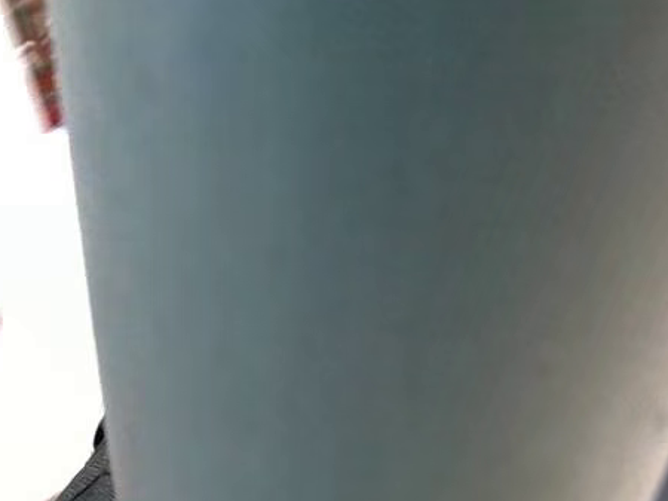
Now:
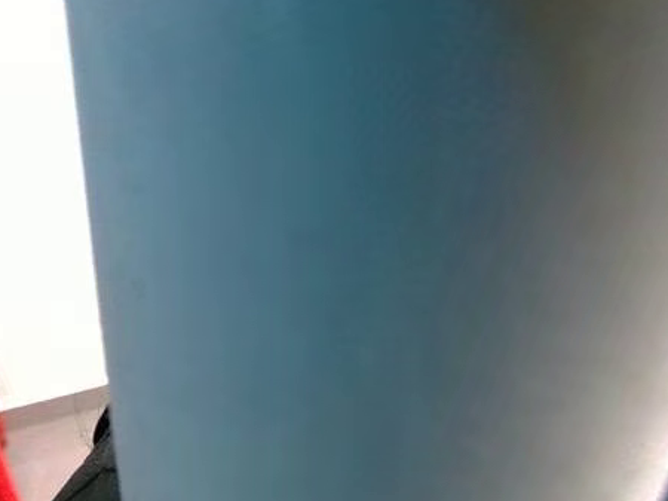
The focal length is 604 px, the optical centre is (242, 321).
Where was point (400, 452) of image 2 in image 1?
out of view
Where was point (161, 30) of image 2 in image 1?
out of view
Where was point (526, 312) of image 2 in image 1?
out of view
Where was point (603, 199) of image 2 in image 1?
out of view
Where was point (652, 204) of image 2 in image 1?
out of view
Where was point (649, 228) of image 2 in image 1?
out of view
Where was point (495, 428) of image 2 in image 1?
out of view
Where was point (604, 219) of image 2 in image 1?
out of view
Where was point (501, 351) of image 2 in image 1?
out of view
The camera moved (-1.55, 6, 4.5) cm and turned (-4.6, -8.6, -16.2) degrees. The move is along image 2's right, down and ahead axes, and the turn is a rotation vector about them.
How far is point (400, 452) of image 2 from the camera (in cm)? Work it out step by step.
In image 1: out of view, so can't triangulate
Depth by eye ≈ 4.9 cm
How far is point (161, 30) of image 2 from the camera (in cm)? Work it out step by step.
In image 1: out of view, so can't triangulate
Depth by eye ≈ 4.2 cm
